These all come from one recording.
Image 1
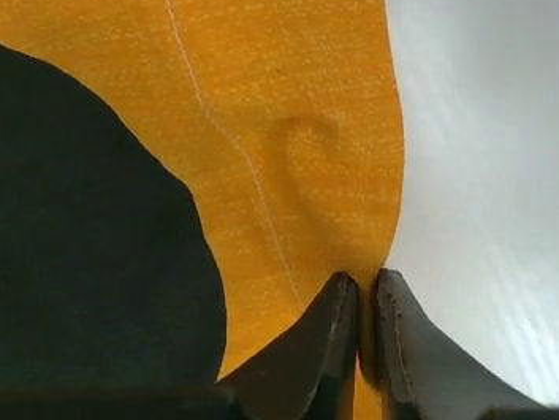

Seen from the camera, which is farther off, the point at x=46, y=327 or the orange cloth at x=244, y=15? The point at x=46, y=327.
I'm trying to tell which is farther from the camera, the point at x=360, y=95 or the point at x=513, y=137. The point at x=513, y=137.
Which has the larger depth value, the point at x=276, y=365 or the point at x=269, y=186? The point at x=269, y=186.
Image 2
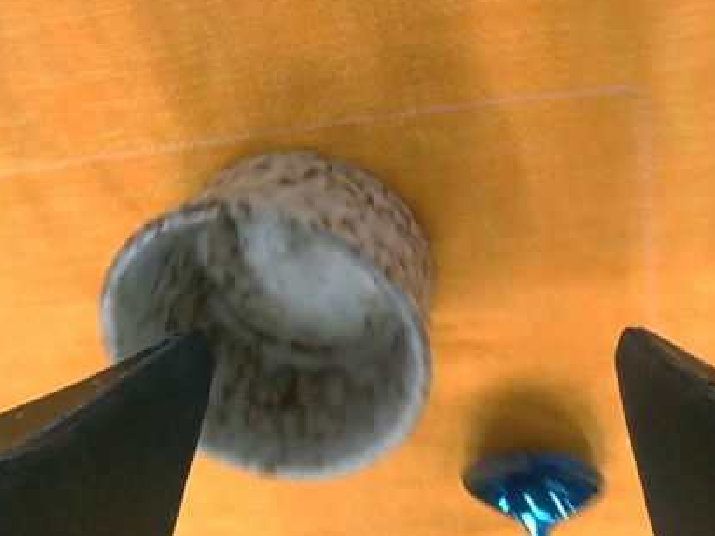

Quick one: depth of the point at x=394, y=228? 15.1 cm.
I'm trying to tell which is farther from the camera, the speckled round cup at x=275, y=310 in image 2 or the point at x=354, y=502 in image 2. The point at x=354, y=502 in image 2.
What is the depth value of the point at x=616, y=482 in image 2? 19.7 cm.
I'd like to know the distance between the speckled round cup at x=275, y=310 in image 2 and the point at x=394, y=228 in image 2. 4.9 cm.
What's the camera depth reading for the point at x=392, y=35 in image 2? 14.5 cm.
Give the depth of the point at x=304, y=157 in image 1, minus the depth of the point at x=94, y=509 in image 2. 5.3 cm.
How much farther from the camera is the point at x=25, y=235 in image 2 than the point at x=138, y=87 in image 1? 4.2 cm.
